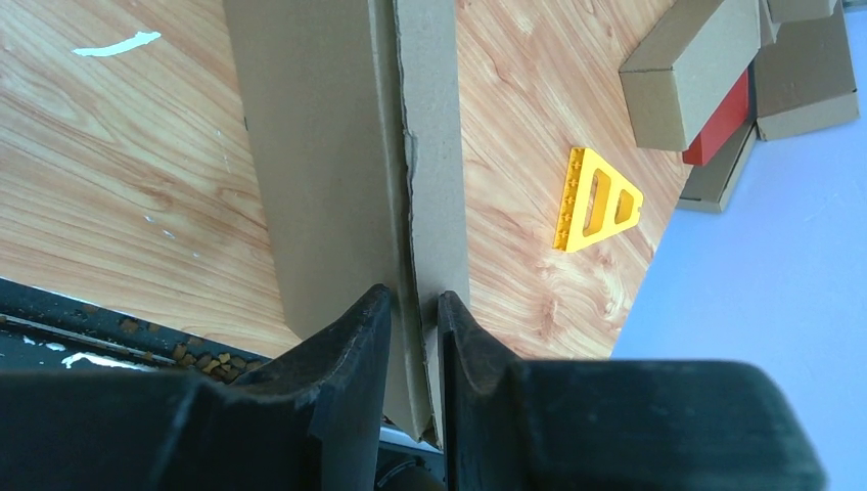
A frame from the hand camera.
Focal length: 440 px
> Toward the box @ (681, 71), does the yellow triangle need to move up or down in the image?
A. down
B. up
B.
> is the box @ (681, 71) on the left or right of the robot's hand in this shot?
A. left
B. right
B.
> Hey, if someone wanted to slide the yellow triangle so it lines up with the gripper, would they push it right or left in the photo?
A. left
B. right
A.
> Would the fingertips overshoot the level of the yellow triangle were the gripper moved 0.1 m forward along its axis?
A. No
B. Yes
A.
